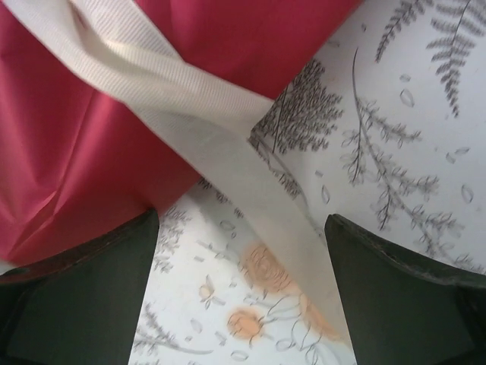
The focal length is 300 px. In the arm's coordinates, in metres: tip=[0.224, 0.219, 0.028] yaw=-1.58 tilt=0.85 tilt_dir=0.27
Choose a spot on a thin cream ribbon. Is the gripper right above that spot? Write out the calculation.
Thin cream ribbon: at (105, 39)
Spot straight below the gripper: (248, 215)
Error right in the image ≈ -0.024 m
Error up in the image ≈ 0.066 m
Image right, in the arm's axes = (cos(yaw), sin(yaw)) = (cos(-1.58), sin(-1.58)) = (-0.009, -1.000)
Image up, in the arm's axes = (-sin(yaw), cos(yaw)) = (1.000, -0.009)
Move = error right · image right + error up · image up = -0.024 · (-0.009, -1.000) + 0.066 · (1.000, -0.009) = (0.066, 0.023) m
New position = tip + move = (0.224, 0.219) + (0.066, 0.023) = (0.290, 0.242) m
Length of the move = √(0.066² + 0.023²) = 0.070 m
Lined up (within 0.02 m)? 0.070 ≥ 0.02, so no
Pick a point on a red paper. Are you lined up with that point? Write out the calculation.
Red paper: at (83, 167)
Spot straight below the gripper: (248, 215)
Error right in the image ≈ -0.050 m
Error up in the image ≈ 0.026 m
Image right, in the arm's axes = (cos(yaw), sin(yaw)) = (cos(-1.58), sin(-1.58)) = (-0.009, -1.000)
Image up, in the arm's axes = (-sin(yaw), cos(yaw)) = (1.000, -0.009)
Move = error right · image right + error up · image up = -0.050 · (-0.009, -1.000) + 0.026 · (1.000, -0.009) = (0.026, 0.050) m
New position = tip + move = (0.224, 0.219) + (0.026, 0.050) = (0.250, 0.269) m
Length of the move = √(0.026² + 0.050²) = 0.056 m
Lined up (within 0.02 m)? 0.056 ≥ 0.02, so no
